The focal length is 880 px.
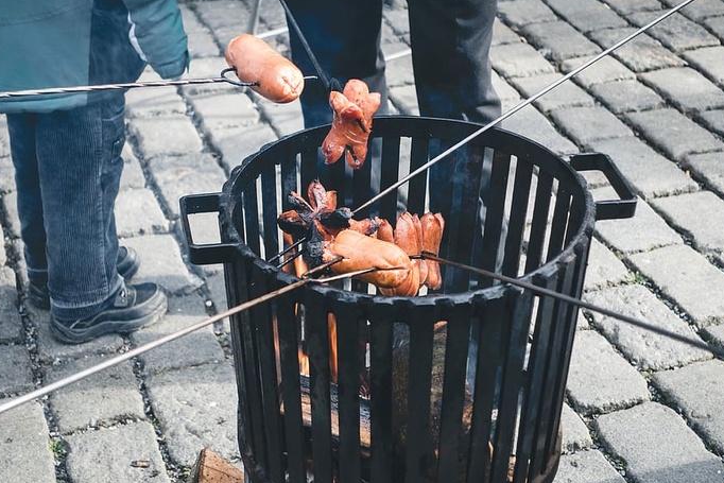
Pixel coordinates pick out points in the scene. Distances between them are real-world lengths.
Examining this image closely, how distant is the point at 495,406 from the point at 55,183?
175 cm

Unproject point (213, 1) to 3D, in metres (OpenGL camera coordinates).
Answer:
(-1.03, 1.67, -6.14)

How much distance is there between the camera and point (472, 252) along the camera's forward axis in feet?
8.95

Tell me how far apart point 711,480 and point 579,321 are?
871 mm

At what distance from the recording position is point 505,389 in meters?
2.05

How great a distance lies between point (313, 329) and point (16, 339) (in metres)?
2.05

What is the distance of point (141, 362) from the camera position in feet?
11.3

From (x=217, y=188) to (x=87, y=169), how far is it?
1.18 meters

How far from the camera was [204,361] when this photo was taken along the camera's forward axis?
11.3 ft

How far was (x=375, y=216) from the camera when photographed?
9.66ft

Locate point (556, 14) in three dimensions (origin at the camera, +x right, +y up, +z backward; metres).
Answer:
(1.31, 1.53, -5.91)

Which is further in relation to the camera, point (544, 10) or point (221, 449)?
point (544, 10)

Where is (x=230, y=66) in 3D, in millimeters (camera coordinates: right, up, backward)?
(-378, 505, -2537)

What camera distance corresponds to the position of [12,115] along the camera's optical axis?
10.6 ft

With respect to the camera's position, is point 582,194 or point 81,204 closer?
point 582,194

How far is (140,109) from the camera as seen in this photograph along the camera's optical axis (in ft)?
16.5

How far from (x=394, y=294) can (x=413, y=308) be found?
0.43 m

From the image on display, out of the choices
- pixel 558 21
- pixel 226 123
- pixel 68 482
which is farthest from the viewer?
pixel 558 21

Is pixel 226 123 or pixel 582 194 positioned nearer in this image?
pixel 582 194

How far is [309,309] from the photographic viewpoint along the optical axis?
1.90 meters

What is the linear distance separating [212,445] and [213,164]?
6.07ft

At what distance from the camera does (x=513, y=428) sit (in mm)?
2100

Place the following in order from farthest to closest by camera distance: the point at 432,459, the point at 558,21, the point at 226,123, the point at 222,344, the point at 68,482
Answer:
1. the point at 558,21
2. the point at 226,123
3. the point at 222,344
4. the point at 68,482
5. the point at 432,459
